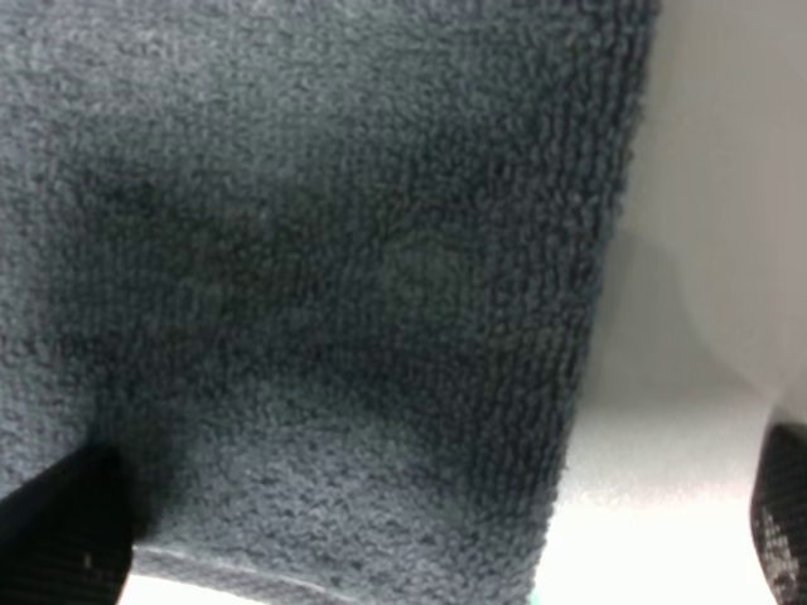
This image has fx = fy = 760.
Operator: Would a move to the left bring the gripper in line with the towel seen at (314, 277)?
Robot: Yep
